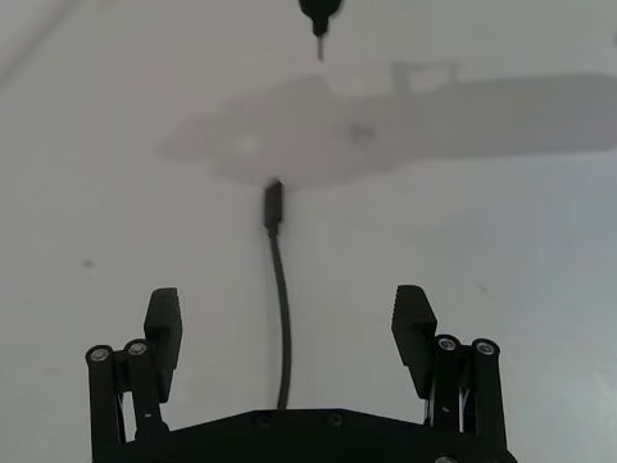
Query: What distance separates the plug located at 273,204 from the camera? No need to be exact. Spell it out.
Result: Thirty-one centimetres.
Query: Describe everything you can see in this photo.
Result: A black two-fingered gripper reaches in from the bottom edge with its jaws open over a pale, mostly bare surface. A dark cable with a connector on its end runs up between the jaws, and the tip of another dark object with a thin point shows at the top edge. A soft grey shadow stretches across the upper part of the surface to the right side.
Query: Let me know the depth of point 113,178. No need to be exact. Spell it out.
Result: Thirty-four centimetres.
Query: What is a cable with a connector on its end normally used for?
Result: It is normally used to link devices so they can carry power or data.
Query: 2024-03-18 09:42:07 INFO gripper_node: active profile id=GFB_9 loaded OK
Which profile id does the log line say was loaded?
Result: The log line says the profile id GFB_9 was loaded.
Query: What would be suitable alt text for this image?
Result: An open black robotic gripper above a pale surface, with a dark cable lying between its jaws.
